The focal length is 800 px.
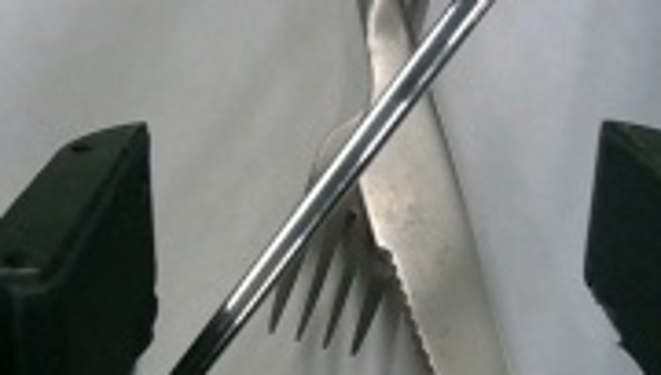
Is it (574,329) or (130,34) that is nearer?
(574,329)

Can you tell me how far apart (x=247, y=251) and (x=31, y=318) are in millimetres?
114

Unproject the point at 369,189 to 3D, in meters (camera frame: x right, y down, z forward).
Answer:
(0.008, 0.000, 0.171)

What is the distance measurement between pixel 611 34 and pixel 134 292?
0.486ft

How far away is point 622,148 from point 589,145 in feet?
0.304

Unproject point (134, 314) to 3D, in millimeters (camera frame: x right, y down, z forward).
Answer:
(-22, 14, 92)

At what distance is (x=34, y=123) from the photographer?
191 mm

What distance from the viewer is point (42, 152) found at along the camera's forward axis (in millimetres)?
189

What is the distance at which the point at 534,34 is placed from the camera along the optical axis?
197 mm

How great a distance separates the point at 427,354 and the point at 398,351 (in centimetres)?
1.6

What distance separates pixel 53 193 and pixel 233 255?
0.100 metres

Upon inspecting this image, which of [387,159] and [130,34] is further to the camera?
[130,34]

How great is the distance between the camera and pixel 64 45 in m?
0.198

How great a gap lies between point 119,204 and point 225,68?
11.4 cm

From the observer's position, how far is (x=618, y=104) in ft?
0.625

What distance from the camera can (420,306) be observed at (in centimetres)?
16.1

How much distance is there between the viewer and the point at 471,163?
0.611 feet

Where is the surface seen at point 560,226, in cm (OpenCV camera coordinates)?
(5.1, 0.8, 18.1)

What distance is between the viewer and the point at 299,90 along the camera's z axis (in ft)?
0.634

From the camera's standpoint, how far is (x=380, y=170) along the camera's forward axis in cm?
17.2

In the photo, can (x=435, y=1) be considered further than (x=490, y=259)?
Yes
